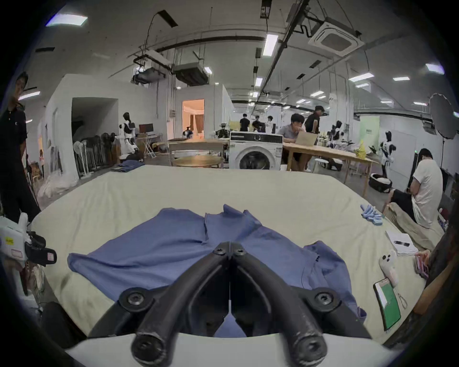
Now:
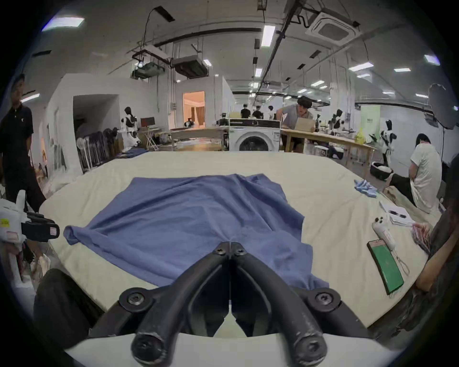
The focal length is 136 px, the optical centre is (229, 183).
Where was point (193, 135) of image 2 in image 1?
[191, 147]
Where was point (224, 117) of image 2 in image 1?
[223, 127]
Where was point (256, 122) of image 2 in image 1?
[258, 136]
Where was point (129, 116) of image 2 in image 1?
[127, 122]
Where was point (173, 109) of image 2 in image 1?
[172, 116]
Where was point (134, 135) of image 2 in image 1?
[132, 142]
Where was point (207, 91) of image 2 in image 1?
[207, 99]
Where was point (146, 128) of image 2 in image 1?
[144, 134]
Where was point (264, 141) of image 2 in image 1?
[265, 156]
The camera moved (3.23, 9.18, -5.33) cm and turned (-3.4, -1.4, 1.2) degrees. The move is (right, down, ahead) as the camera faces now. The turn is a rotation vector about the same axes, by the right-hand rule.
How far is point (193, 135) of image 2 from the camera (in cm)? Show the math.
Match in image 1: (191, 147)
Lens distortion: small
Corrected for the turn = (191, 147) rotated by (3.4, 1.4, -1.2) degrees = (193, 139)
Shift in y = 139 − 135 = 4 px, too small to triangulate
Depth by eye ≈ 162.4 cm
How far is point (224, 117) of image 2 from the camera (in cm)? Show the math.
Match in image 1: (223, 127)
Lens distortion: too large to triangulate
Depth by eye ≈ 273.5 cm
